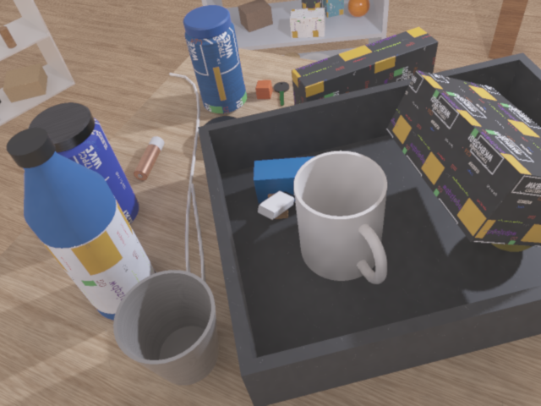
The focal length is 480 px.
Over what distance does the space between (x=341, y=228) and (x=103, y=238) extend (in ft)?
0.667

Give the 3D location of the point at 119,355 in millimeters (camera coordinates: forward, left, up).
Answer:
(459, 146, -147)

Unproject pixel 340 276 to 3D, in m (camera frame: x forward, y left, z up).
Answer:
(0.475, -0.070, -0.073)

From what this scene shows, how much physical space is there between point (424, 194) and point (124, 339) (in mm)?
353

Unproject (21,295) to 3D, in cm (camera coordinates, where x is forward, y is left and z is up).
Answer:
(51.8, 27.1, -10.1)

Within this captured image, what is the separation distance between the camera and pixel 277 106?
681 millimetres

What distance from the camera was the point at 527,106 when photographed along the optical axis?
572mm

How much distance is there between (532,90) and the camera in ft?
1.824

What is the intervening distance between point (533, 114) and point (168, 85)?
0.511m

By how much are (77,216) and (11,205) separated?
154.0 cm

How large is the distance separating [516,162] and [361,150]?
262 millimetres

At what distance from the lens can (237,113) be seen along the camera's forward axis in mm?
680

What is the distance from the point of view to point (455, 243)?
495 mm

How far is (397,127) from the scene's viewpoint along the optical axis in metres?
0.476

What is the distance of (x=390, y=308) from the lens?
0.456 m

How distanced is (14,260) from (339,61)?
17.82 inches

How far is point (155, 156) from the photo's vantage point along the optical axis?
24.59 inches

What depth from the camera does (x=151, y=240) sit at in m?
0.547
